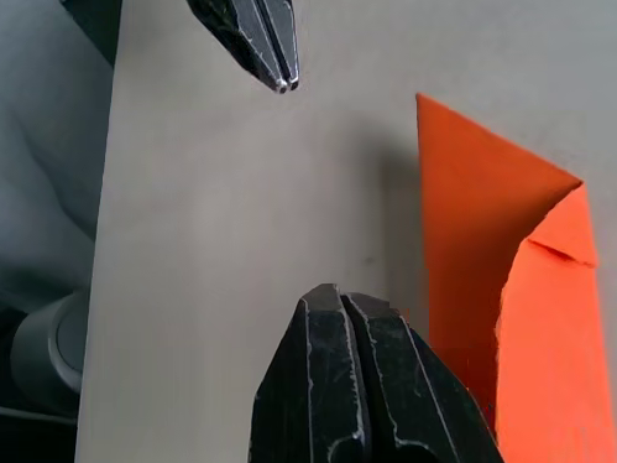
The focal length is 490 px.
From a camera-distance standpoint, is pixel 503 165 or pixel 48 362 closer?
pixel 503 165

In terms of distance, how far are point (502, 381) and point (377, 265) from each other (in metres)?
0.067

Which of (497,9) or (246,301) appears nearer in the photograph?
(246,301)

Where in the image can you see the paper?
(533, 324)

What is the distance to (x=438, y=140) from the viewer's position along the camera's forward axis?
157 millimetres

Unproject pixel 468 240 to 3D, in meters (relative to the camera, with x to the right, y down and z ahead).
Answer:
(0.046, 0.003, 0.140)

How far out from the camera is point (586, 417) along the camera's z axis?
0.389 feet

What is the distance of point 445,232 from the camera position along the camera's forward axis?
145mm

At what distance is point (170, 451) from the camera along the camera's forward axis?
157 mm

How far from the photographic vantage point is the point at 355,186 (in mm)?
189

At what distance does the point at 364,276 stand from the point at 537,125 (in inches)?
3.43

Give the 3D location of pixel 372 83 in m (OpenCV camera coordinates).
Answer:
(0.028, -0.064, 0.212)

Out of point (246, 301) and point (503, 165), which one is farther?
point (246, 301)

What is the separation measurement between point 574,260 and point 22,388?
0.334 m

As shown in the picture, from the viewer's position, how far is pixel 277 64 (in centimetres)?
13.5

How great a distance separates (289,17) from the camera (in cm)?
13.9

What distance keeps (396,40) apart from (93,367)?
0.188 meters

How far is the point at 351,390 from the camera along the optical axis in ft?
0.203
